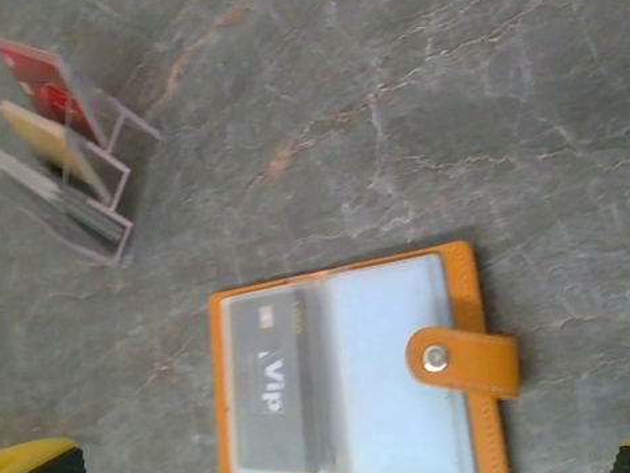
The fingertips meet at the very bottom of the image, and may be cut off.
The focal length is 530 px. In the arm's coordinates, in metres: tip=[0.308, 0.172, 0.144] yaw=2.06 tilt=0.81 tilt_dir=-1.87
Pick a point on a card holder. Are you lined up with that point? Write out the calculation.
Card holder: pixel (362, 376)
Where the gripper would land if lowered vertically: (548, 382)
Gap right in the image ≈ -0.077 m
Gap up in the image ≈ -0.001 m
Image right, in the arm's axes = (cos(yaw), sin(yaw)) = (cos(2.06), sin(2.06)) = (-0.470, 0.883)
Image up, in the arm's axes = (-sin(yaw), cos(yaw)) = (-0.883, -0.470)
Move = gap right × image right + gap up × image up = -0.077 × (-0.470, 0.883) + (-0.001) × (-0.883, -0.470) = (0.037, -0.068) m
Goal = tip + move = (0.308, 0.172) + (0.037, -0.068) = (0.345, 0.104) m
Length of the move = √(0.037² + (-0.068)²) = 0.077 m
Lined up (within 0.02 m)? 0.077 ≥ 0.02, so no
